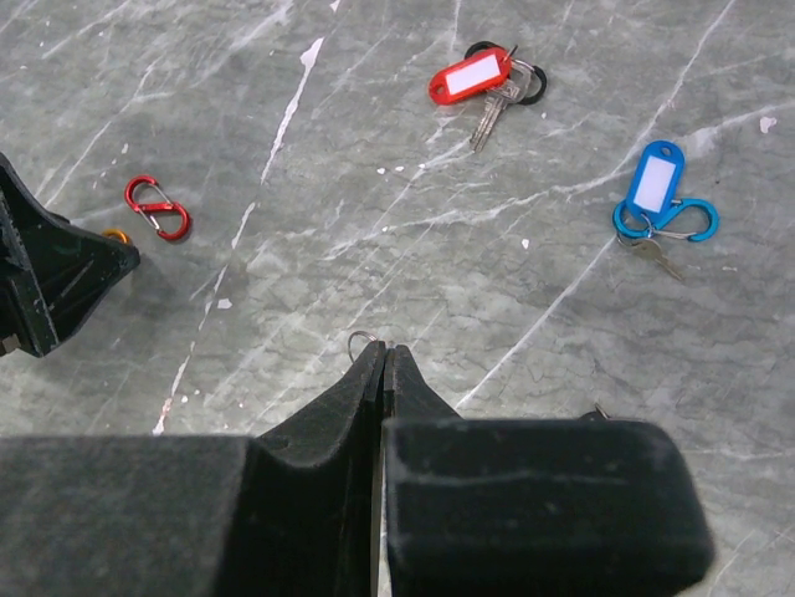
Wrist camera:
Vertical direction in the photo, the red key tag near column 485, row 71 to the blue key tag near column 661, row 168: down.
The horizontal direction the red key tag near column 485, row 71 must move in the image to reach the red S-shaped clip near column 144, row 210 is left.
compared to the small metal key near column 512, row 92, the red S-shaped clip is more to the left in this shot.
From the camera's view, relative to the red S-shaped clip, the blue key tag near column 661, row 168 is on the right.
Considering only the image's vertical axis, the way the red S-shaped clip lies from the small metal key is down.
